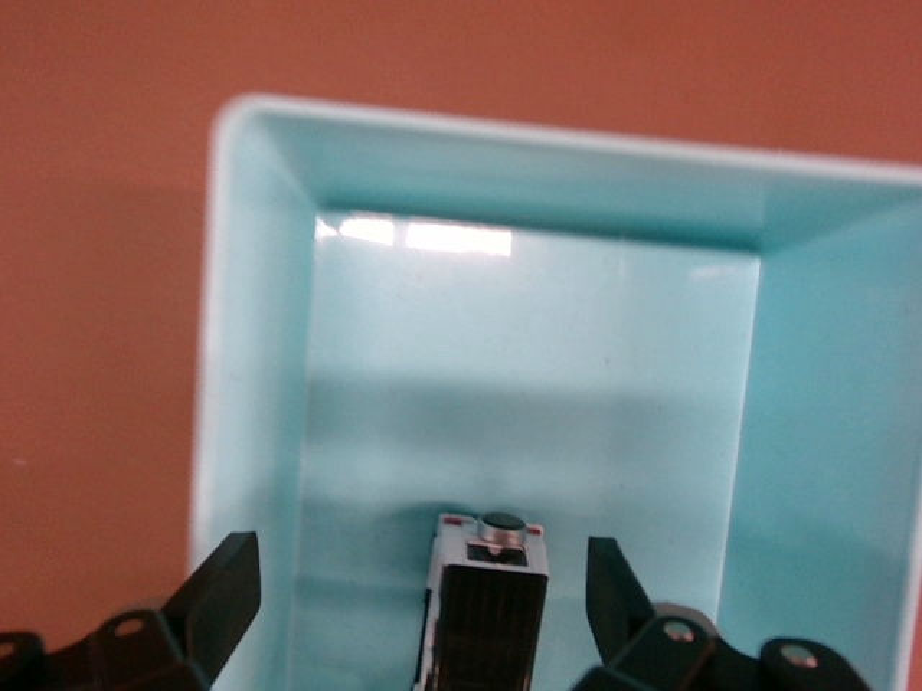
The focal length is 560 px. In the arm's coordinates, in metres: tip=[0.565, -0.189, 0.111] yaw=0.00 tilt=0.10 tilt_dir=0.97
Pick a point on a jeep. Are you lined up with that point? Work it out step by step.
Jeep: at (487, 612)
Where the gripper would land: (428, 461)
Gap right in the picture: about 0.023 m
Gap up in the picture: about -0.052 m
Picture right, in the arm's axes = (cos(yaw), sin(yaw)) = (cos(0.00), sin(0.00)) = (1.000, 0.000)
Picture up, in the arm's axes = (-sin(yaw), cos(yaw)) = (0.000, 1.000)
Move = gap right * picture right + gap up * picture up = 0.023 * (1.000, 0.000) + (-0.052) * (0.000, 1.000) = (0.023, -0.052) m
Goal = tip + move = (0.565, -0.189) + (0.023, -0.052) = (0.588, -0.241) m
Distance to move = sqrt(0.023^2 + (-0.052)^2) = 0.057 m
Lined up (within 0.02 m)? 0.057 >= 0.02, so no
